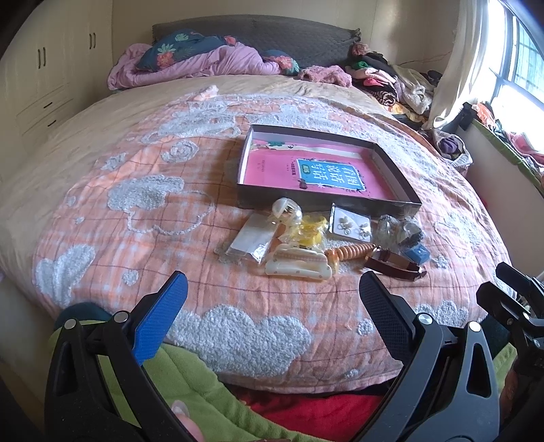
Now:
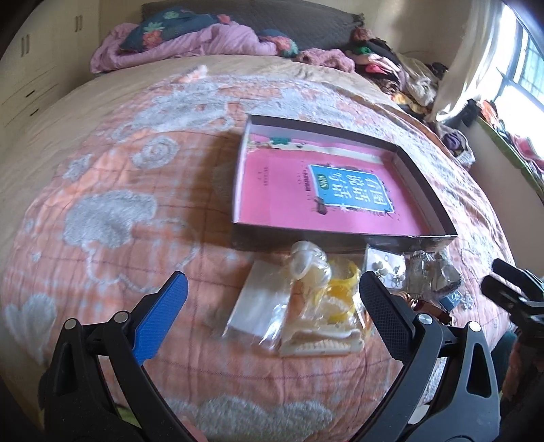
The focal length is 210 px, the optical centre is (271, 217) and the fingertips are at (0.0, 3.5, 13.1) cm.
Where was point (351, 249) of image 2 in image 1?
[323, 208]
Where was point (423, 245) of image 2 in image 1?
[389, 212]
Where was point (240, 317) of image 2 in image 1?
[238, 242]
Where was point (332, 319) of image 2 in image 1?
[302, 242]
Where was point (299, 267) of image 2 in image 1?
[278, 208]
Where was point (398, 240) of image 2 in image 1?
[363, 203]
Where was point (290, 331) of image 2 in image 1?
[272, 252]
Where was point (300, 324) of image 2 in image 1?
[279, 246]
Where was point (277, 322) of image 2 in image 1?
[264, 247]
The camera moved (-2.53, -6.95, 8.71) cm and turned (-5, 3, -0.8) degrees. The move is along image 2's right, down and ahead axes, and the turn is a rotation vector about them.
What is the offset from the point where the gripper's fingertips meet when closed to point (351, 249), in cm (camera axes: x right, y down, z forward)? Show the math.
In image 1: (323, 208)
Lens distortion: small
Without the rotation = (323, 208) rotated by (5, -3, 0.8) degrees = (312, 190)
Shift in y = 190 - 249 = -59 px
Pixels from centre = 190 - 217 = -27 px
Depth = (focal length × move down - pixels from centre × move ahead) / shift = (210 × (-6.95) - (-27) × 8.71) / (-59) = (-1459.5 - (-235.17)) / (-59) = -1224.33 / (-59) = 20.8 cm
Right of the camera ≈ 8.4 cm
Down from the camera ≈ 3.3 cm
Offset = (right, down, depth) - fingertips = (8.4, 3.3, 20.8) - (0.0, 3.5, 13.1) = (8.4, -0.2, 7.7) cm
Would closing now pinch that exact spot? no
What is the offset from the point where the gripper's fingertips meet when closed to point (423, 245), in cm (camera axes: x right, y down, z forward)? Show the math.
In image 1: (389, 212)
Lens distortion: too large to triangulate
Depth ≈ 21.2 cm
Right of the camera ≈ 19.2 cm
Down from the camera ≈ 3.6 cm
Offset = (right, down, depth) - fingertips = (19.2, 3.6, 21.2) - (0.0, 3.5, 13.1) = (19.2, 0.1, 8.1) cm
Would closing now pinch that exact spot? no
